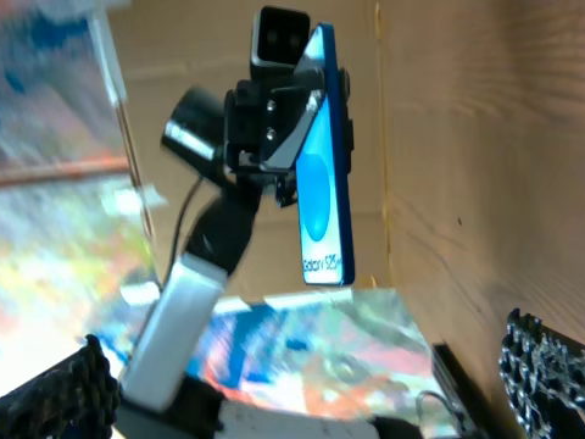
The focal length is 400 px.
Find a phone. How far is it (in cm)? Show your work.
Position in the image: (322, 160)
Opposite edges: (314, 31), (328, 284)
Apparent size = sqrt((328 - 314)^2 + (284 - 31)^2) = 253 px
Real size ≈ 14.6 cm
Distance from the camera = focal length * real size / apparent size = 400 * 14.6 / 253 = 23.1 cm
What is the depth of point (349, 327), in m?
1.10
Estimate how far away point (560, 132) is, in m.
0.32
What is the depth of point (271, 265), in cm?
103.6
